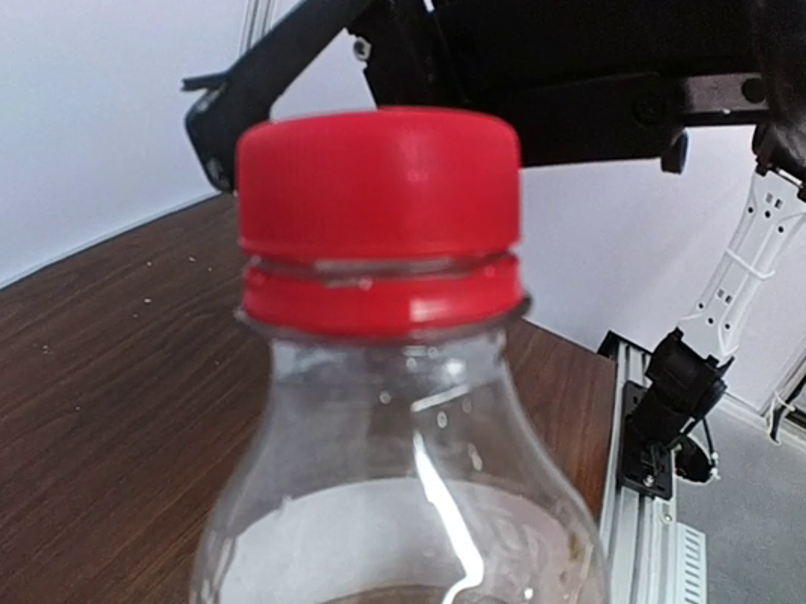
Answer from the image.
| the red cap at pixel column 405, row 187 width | 1 inch |
